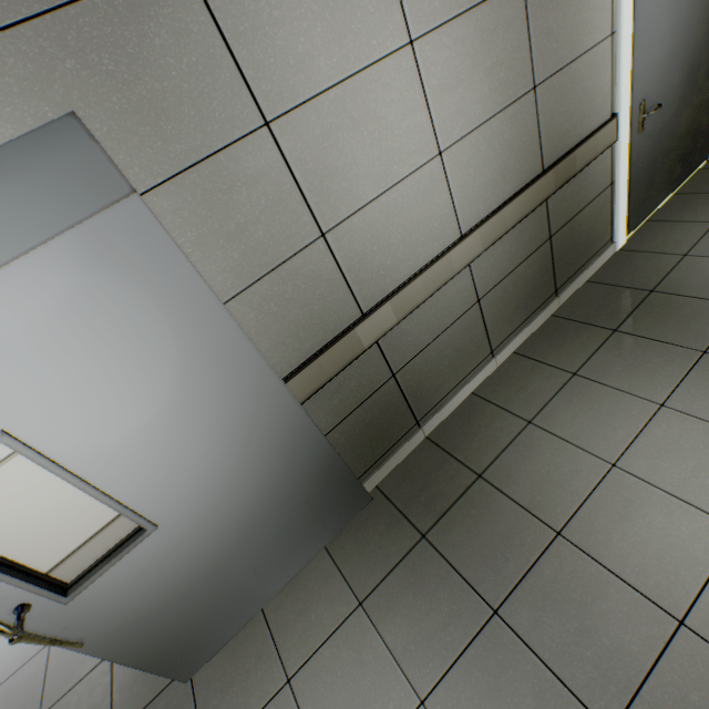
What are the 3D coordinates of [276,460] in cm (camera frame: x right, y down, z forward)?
(-41, 55, 186)

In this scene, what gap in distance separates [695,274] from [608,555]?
2283mm

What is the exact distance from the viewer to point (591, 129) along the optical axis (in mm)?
2496

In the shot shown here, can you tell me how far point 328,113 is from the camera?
59.9 inches

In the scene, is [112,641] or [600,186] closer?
[112,641]

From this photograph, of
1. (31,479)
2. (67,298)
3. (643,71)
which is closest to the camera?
(67,298)

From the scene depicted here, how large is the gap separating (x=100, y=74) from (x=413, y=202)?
4.48 feet

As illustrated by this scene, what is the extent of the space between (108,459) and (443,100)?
2.26m

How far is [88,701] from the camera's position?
2.18m

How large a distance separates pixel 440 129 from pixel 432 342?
1.20 meters

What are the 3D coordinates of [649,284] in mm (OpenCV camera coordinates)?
(2303, -549, 2766)

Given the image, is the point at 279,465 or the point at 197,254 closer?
the point at 197,254

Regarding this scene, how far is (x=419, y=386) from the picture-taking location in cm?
240

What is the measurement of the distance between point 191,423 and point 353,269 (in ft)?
3.50

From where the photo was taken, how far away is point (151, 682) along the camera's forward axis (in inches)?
83.0

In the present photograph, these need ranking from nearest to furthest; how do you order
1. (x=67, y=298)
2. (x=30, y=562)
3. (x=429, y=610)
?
(x=67, y=298) → (x=30, y=562) → (x=429, y=610)

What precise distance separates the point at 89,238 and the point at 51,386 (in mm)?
530

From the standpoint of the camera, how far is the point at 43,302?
1155 mm

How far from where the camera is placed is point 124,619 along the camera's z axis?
66.3 inches

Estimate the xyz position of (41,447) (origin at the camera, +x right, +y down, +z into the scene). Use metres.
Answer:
(-1.13, 0.33, 1.28)

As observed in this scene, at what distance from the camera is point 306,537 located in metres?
2.16

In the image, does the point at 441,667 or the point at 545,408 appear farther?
the point at 545,408

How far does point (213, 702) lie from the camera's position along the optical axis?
1.90 meters
